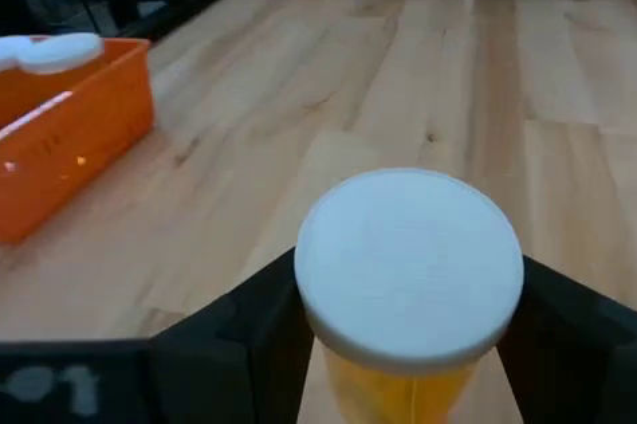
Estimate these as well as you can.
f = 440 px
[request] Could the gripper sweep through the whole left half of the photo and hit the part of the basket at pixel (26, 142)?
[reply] yes
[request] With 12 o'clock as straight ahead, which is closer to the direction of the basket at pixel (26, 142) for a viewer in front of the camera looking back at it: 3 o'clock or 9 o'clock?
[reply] 3 o'clock
